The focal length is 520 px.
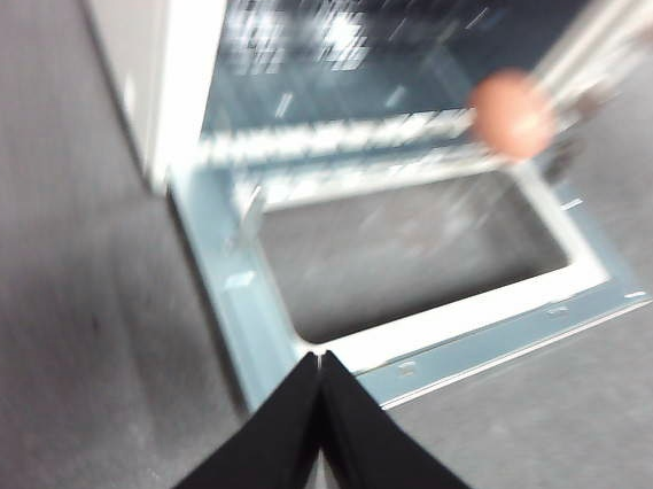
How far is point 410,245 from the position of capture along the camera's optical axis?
1.253 feet

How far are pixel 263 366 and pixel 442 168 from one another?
228mm

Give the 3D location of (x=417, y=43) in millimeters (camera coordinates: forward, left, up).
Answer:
(446, -77, 172)

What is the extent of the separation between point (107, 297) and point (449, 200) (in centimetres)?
26.5

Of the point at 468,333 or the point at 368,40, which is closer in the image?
the point at 468,333

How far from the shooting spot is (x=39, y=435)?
0.798 ft

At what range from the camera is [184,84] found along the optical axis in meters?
0.24

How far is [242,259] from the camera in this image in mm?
322

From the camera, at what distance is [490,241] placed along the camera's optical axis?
0.41m

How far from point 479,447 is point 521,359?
75 mm

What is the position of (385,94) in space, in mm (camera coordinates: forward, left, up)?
(425, -48, 123)

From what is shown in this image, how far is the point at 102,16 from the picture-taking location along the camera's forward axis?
32.1 cm

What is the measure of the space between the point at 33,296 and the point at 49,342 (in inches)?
1.08

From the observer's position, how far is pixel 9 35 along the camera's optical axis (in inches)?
14.01

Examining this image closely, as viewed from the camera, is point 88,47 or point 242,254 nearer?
point 242,254

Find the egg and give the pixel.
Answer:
[513, 114]

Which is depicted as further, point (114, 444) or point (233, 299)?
point (233, 299)

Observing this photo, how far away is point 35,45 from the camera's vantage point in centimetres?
35.9

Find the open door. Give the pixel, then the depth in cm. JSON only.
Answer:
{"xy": [427, 348], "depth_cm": 29.1}
